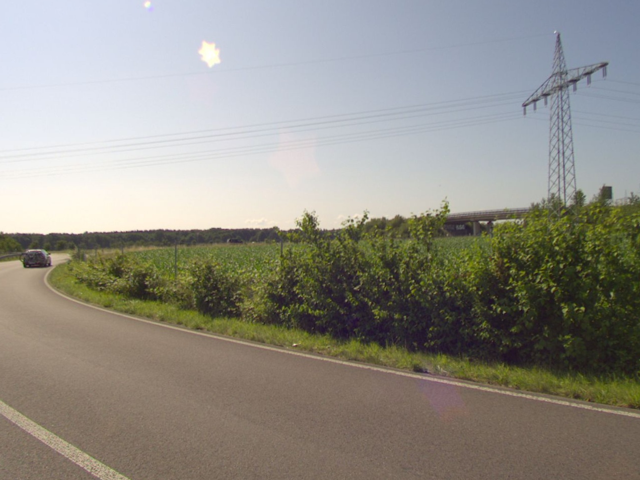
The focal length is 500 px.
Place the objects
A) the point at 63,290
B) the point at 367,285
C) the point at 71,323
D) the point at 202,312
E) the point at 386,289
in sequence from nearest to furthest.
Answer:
1. the point at 386,289
2. the point at 367,285
3. the point at 71,323
4. the point at 202,312
5. the point at 63,290

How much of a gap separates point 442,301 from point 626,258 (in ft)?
8.45

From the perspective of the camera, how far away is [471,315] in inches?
310

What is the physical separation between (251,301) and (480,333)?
587 centimetres

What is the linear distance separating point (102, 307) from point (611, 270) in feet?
44.3

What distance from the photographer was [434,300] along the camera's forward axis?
27.1ft

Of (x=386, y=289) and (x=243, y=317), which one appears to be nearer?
(x=386, y=289)

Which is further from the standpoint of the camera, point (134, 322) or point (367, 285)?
point (134, 322)

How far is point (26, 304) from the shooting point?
604 inches

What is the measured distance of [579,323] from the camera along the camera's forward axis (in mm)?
6813

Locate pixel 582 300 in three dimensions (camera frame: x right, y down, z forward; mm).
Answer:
(3662, 830, 7120)

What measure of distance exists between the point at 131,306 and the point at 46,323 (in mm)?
3020

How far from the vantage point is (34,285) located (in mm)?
24580

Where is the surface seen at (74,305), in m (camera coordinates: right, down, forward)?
(-7.71, 2.00, 15.49)

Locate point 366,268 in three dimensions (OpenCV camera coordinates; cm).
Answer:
(86, 51, 945)

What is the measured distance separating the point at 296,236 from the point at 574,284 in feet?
17.0

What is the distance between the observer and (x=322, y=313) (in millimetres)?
9471

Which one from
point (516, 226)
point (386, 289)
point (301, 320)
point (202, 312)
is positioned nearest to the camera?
point (516, 226)

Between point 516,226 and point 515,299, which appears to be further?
point 516,226

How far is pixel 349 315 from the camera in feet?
30.4

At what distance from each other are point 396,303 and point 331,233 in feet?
7.69

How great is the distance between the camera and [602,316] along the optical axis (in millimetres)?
6759

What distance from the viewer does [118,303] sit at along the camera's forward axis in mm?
15293
